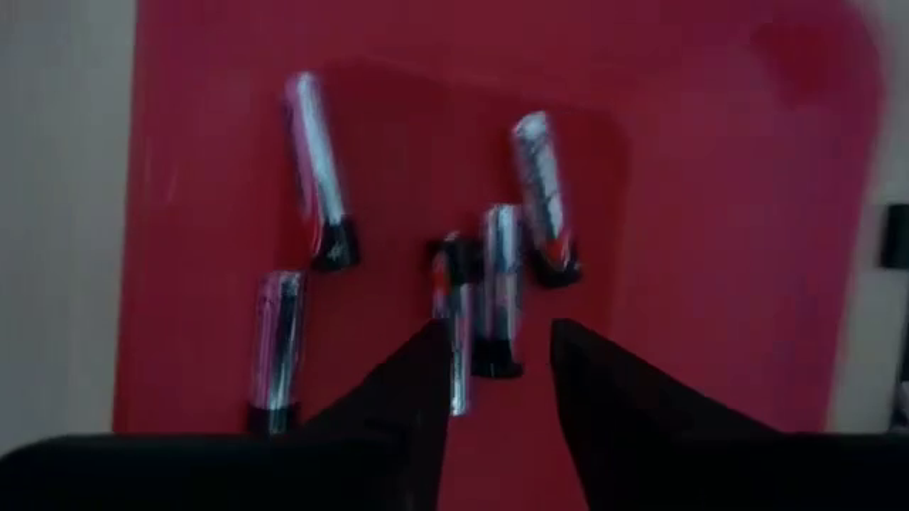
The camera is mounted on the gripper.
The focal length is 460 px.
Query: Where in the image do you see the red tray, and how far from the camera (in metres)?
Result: 710,256, 0.155 m
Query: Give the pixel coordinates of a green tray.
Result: I don't see a green tray.
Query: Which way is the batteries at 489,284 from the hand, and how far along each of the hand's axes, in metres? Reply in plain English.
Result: Roughly 0.001 m left, 0.003 m up and 0.027 m forward.
